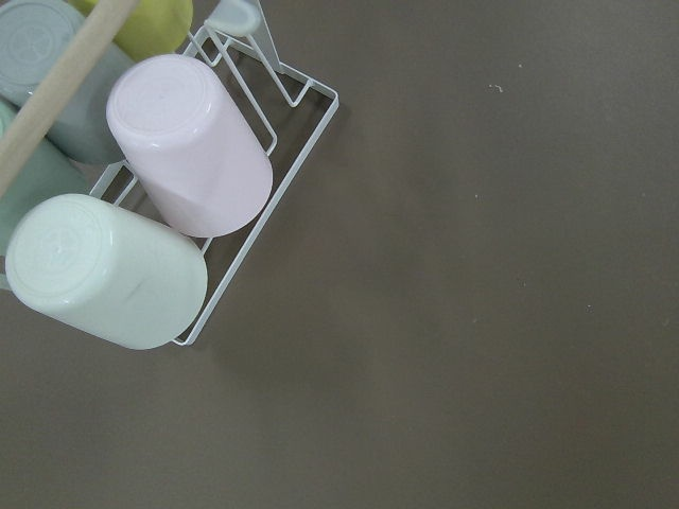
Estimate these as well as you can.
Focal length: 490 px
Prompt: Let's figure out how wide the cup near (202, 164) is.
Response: 2.4 inches

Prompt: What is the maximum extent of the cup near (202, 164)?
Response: 4.0 inches

